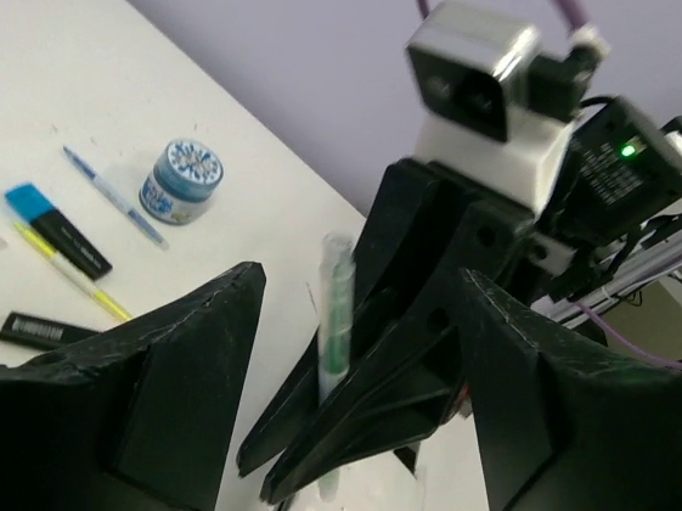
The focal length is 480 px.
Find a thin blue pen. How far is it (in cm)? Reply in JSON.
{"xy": [88, 170], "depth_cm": 48.6}
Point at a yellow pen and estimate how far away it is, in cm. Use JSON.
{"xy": [57, 260], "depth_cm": 40.8}
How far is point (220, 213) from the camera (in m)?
0.578
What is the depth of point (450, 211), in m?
0.187
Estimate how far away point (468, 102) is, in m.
0.172
